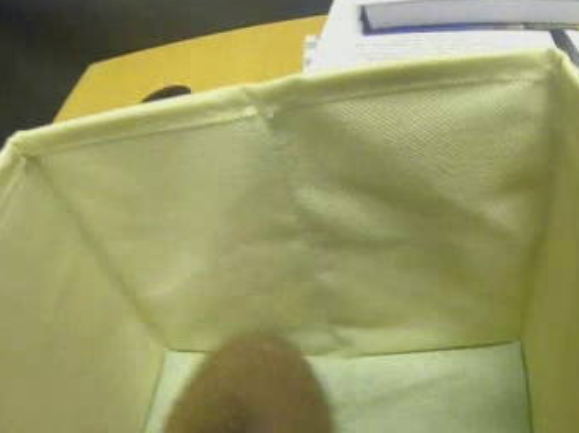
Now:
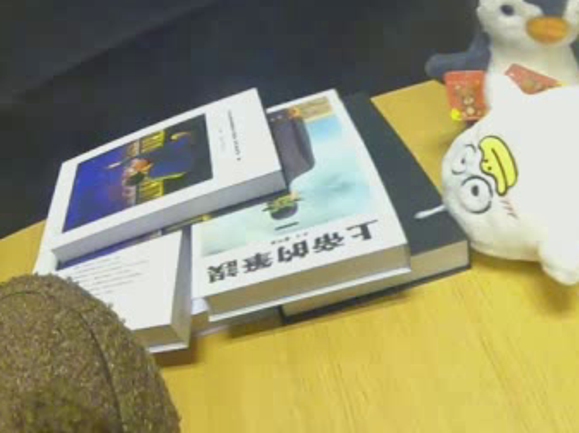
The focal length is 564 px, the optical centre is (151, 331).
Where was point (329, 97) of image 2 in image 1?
out of view
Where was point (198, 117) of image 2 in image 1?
out of view
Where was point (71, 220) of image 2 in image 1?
out of view
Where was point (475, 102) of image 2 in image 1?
out of view
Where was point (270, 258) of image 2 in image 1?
out of view
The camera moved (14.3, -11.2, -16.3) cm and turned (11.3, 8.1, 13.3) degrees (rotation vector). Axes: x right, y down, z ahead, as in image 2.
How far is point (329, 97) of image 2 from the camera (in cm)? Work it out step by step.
Same point in image 1: out of view, so can't triangulate
Estimated depth: about 51.6 cm
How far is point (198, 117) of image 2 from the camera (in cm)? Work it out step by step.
Same point in image 1: out of view, so can't triangulate
Estimated depth: about 53.8 cm
